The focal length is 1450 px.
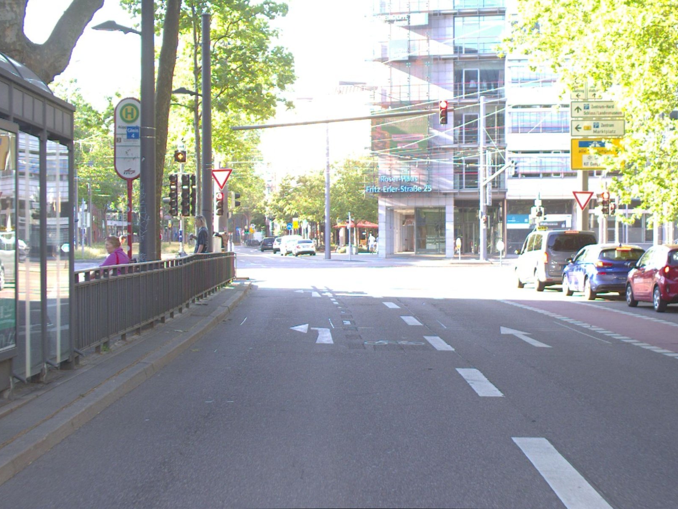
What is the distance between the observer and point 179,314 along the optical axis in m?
22.9

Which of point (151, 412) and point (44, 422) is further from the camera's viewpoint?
point (151, 412)

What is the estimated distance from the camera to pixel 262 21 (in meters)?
39.6

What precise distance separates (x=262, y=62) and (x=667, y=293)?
13.1 meters

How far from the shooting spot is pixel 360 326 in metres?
25.6

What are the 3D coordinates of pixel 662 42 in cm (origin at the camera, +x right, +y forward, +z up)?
(872, 3896, 566)

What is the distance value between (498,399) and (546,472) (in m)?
4.31

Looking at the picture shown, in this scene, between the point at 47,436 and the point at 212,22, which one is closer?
the point at 47,436

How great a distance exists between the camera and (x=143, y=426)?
11.7 m

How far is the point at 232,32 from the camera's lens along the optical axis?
1622 inches

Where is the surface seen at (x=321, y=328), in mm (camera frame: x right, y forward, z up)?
(-293, 24700, -1250)

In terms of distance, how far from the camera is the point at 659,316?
98.6ft

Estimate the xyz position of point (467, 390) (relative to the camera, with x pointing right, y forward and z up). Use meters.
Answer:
(1.31, 14.84, -1.37)

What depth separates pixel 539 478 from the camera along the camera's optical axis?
372 inches

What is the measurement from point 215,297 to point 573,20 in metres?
25.1

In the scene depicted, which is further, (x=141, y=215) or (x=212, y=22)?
(x=212, y=22)

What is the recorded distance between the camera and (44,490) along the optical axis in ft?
28.5

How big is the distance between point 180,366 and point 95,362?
139 centimetres

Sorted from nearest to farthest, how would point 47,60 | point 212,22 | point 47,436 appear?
1. point 47,436
2. point 47,60
3. point 212,22

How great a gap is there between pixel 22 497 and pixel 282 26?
33074mm

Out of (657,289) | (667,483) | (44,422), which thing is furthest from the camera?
(657,289)

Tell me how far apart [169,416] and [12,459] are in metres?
3.19

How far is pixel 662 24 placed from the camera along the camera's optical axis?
3863 centimetres
